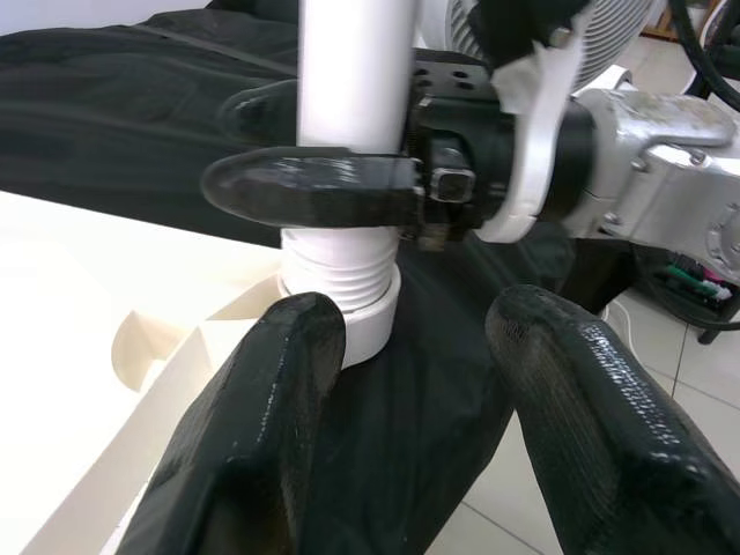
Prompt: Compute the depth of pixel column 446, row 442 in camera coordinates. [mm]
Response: Depth: 212 millimeters.

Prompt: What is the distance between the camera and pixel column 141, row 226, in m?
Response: I'd estimate 0.234 meters.

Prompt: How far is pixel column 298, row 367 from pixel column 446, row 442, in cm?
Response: Approximately 16.0 centimeters.

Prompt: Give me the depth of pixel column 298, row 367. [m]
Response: The depth is 0.071 meters.

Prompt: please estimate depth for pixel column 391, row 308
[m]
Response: Around 0.227 meters.

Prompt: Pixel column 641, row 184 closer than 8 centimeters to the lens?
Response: no

